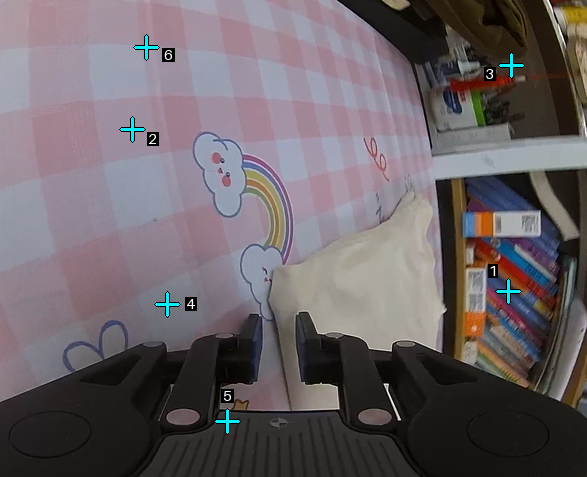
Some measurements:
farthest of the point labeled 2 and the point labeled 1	point labeled 1
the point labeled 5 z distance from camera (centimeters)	5.8
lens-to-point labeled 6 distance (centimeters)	11.0
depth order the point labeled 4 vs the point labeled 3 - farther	point labeled 3
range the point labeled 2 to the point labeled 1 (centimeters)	66.4
